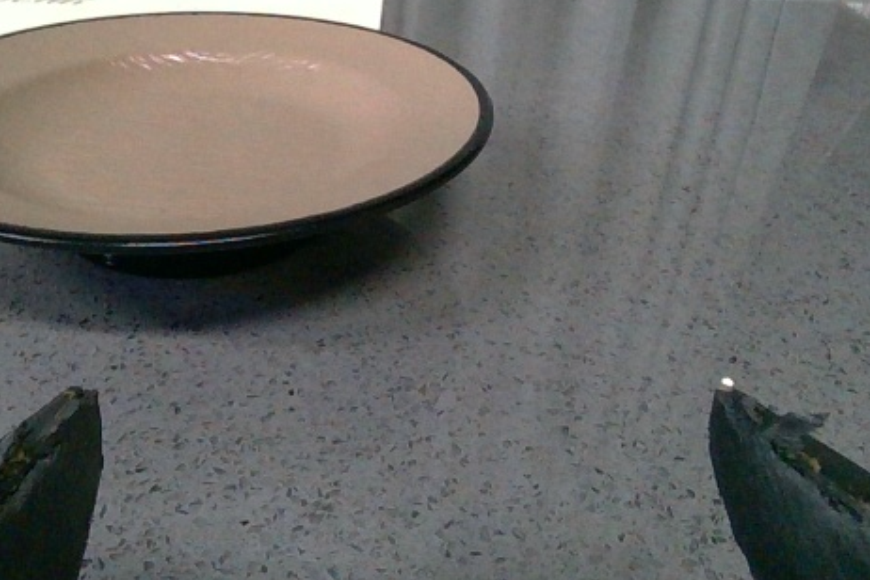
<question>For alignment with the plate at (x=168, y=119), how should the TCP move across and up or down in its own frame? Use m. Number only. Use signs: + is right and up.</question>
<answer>-0.078, -0.047</answer>
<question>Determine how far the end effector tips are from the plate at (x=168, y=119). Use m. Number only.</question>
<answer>0.251</answer>
